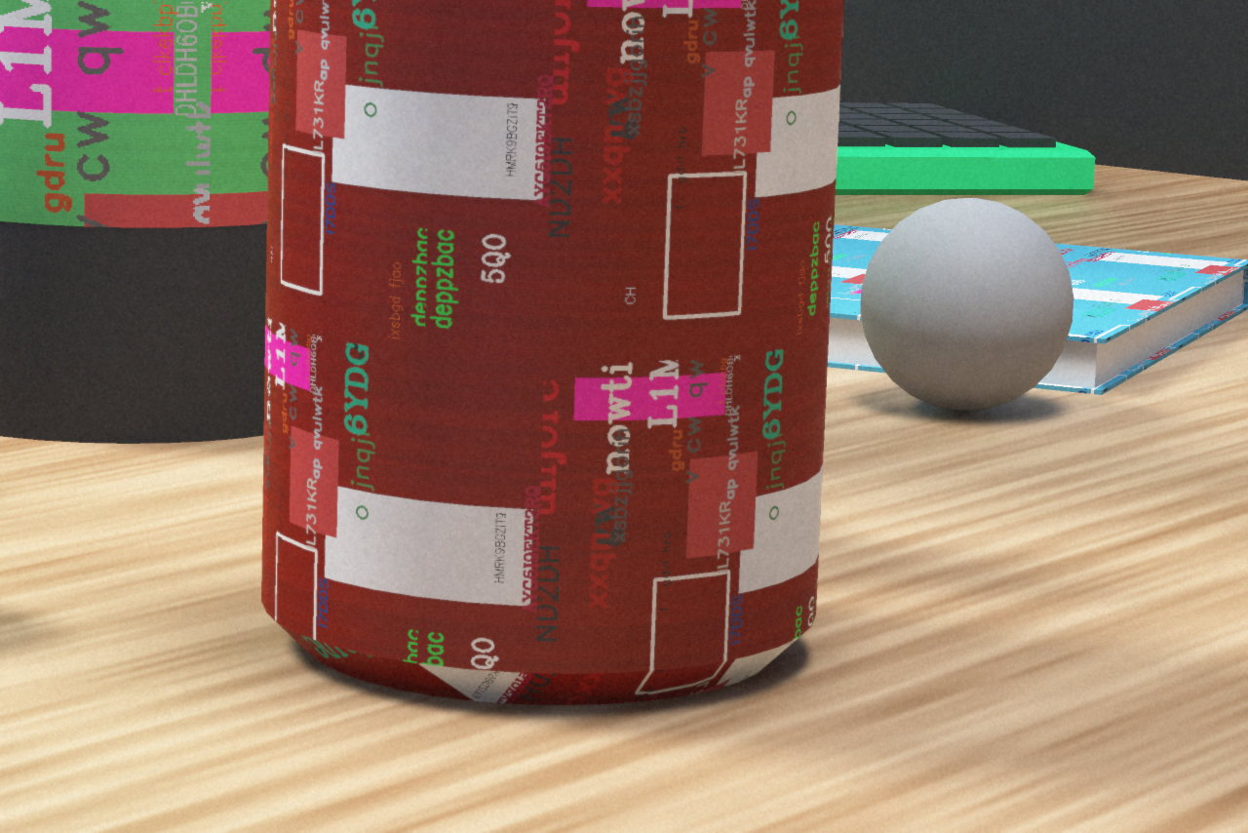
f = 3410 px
Q: Find which of the spot at pixel column 373, row 559 and the spot at pixel column 832, row 374 lies farther from the camera.
A: The spot at pixel column 832, row 374.
Q: Find which of the ball at column 966, row 304 and the spot at pixel column 822, row 532 lies farther from the camera.
A: The ball at column 966, row 304.
Q: Find which of the spot at pixel column 621, row 72 and the spot at pixel column 1149, row 506 lies farther from the camera.
A: The spot at pixel column 1149, row 506.
Q: Give the 3D distance separating the spot at pixel column 520, row 348 and the ball at column 966, row 304. Measure in meters.
A: 0.236 metres.
